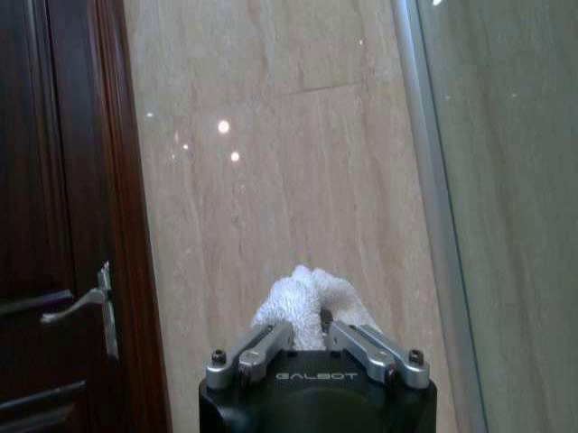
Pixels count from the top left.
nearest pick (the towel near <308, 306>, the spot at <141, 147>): the towel near <308, 306>
